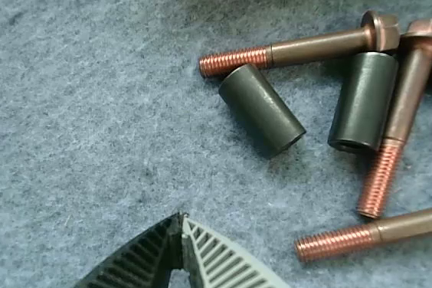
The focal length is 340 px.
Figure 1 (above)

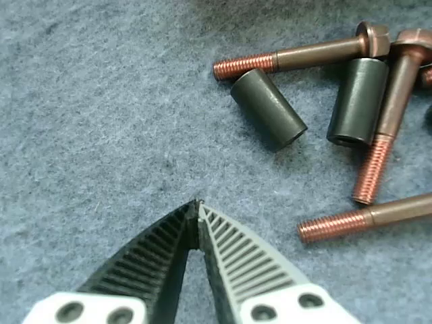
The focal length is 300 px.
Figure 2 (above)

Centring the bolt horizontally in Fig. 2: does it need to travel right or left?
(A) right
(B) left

B

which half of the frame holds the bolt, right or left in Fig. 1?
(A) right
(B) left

A

